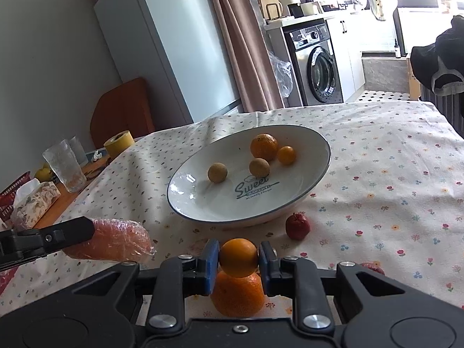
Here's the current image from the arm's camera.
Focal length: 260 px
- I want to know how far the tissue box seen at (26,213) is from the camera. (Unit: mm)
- Approx. 455 mm
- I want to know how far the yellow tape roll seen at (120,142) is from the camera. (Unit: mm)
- Approx. 615 mm
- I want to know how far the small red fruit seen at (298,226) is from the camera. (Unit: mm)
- Approx. 236 mm
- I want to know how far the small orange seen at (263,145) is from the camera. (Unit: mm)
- Approx. 353 mm
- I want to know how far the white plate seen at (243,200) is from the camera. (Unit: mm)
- Approx. 311 mm
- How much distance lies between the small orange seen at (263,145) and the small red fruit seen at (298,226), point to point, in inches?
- Approx. 5.9 in
